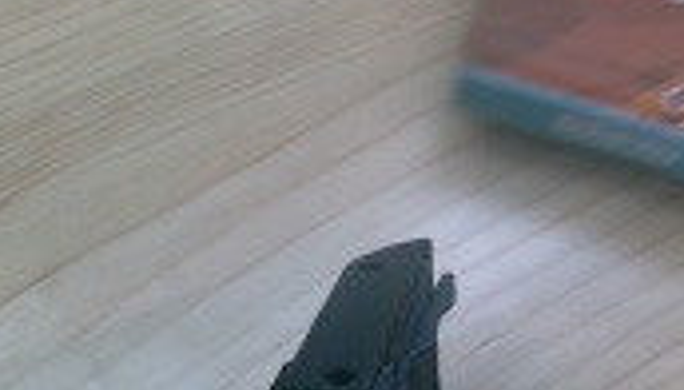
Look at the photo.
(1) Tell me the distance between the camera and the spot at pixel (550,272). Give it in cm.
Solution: 13.5 cm
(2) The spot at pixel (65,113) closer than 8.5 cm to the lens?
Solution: No
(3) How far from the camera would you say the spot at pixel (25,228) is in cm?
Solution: 13.9 cm
